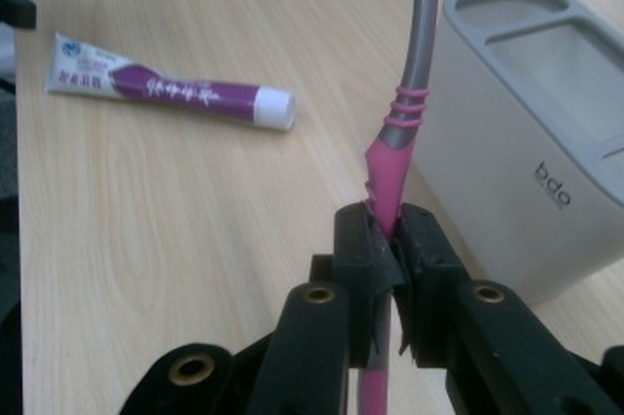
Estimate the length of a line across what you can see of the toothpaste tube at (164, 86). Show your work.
Physical size ≈ 18.8 cm
Endpoints: (52, 63), (293, 114)
Size in the image = √((293 - 52)² + (114 - 63)²) = 246 px
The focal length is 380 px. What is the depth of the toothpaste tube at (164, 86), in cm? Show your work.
Depth = focal length × physical size / size in the image = 380 × 18.8 / 246 = 29.0 cm
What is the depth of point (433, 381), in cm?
20.5
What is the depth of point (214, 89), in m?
0.268
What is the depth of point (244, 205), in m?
0.252
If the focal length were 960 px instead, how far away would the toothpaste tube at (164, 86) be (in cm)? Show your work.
Depth = focal length × physical size / size in the image = 960 × 18.8 / 246 = 73.4 cm
